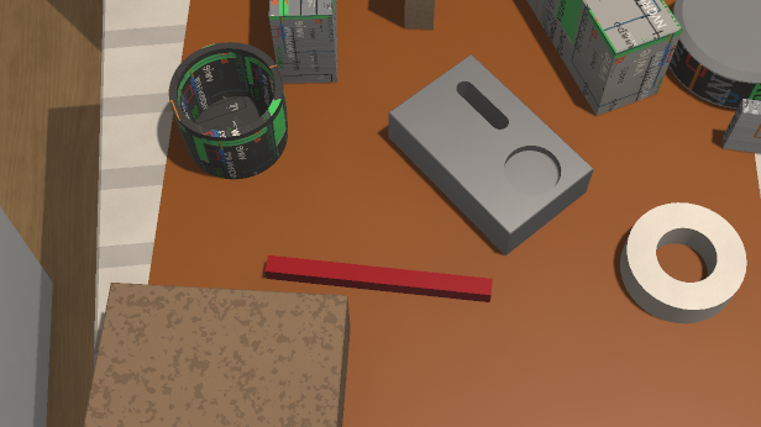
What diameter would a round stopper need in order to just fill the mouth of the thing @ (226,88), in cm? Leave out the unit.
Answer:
5
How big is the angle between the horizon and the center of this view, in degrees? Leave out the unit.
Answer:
62
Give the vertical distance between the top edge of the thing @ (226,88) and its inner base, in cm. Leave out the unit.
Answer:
5
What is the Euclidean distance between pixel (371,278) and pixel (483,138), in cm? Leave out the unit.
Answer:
10
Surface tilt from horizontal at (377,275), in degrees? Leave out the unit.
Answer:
1
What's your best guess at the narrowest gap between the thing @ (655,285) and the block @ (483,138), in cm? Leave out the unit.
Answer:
4
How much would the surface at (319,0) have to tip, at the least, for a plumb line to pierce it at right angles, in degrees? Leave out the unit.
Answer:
0
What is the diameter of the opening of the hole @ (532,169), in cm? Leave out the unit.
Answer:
3
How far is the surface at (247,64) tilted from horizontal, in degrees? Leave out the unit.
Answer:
90
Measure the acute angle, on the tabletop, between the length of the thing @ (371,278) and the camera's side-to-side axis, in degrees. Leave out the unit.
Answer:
7
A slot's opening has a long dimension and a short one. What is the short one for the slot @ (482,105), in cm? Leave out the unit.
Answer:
1
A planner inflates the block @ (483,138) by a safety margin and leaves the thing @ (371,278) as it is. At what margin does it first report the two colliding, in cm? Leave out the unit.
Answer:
2
